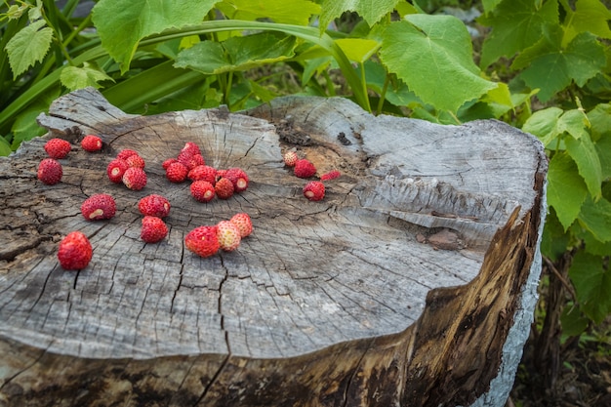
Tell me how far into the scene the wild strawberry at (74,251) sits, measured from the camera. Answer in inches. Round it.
Close to 17 in.

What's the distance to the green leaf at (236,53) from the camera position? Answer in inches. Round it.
Close to 25 in.

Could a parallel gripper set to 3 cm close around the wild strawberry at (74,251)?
yep

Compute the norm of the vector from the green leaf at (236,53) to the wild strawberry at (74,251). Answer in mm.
It comes to 245 mm.

